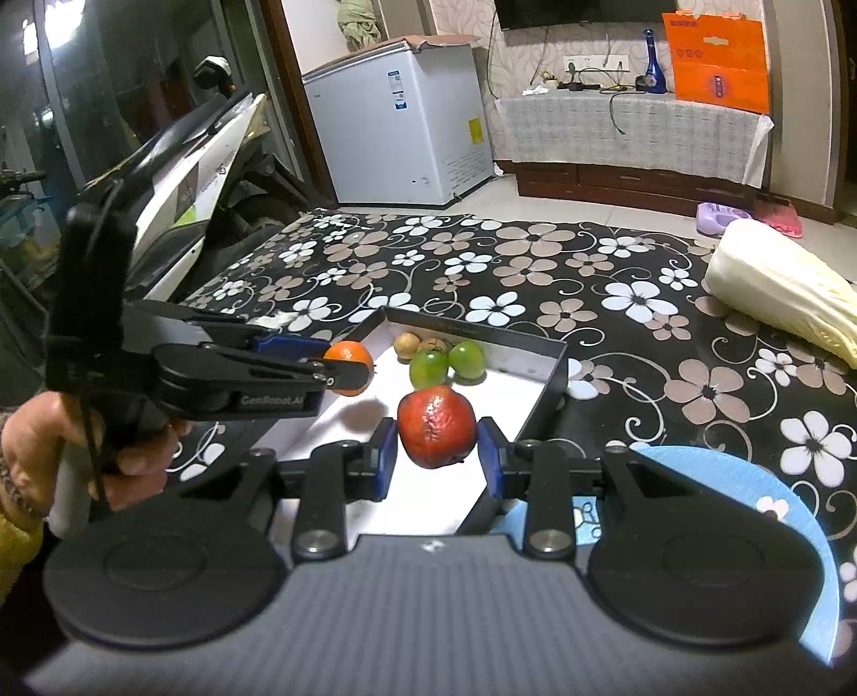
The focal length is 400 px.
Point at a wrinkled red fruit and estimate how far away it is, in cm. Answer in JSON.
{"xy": [435, 419], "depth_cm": 13.4}
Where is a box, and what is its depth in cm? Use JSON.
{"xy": [718, 54], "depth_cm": 89.8}
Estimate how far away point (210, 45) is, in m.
1.608
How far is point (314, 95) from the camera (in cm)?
188.4
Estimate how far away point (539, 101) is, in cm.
148.2
